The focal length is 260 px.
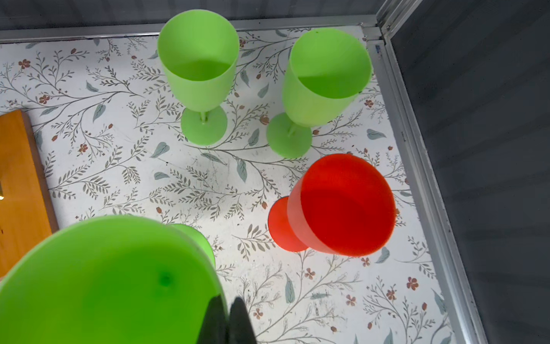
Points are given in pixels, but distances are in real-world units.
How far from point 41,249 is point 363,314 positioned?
392 mm

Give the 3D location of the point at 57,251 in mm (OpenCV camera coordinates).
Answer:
(-80, 28, 82)

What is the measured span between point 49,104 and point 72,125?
5.3cm

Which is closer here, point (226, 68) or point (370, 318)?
point (226, 68)

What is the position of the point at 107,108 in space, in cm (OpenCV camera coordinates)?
(-27.2, -9.7, 37.3)

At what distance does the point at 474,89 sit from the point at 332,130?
20.3 cm

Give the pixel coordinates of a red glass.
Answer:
[343, 203]

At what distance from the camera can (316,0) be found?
1.633 ft

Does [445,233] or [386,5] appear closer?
[445,233]

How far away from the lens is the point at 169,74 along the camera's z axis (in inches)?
9.16

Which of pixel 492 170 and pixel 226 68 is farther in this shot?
pixel 492 170

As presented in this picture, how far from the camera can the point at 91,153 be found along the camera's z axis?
1.146ft

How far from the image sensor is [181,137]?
0.39 metres

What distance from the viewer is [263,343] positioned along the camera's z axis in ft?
1.12

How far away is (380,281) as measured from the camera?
39.6cm

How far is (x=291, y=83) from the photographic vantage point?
0.28 m

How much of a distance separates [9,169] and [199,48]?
1.023 feet

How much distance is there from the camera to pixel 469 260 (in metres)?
0.47
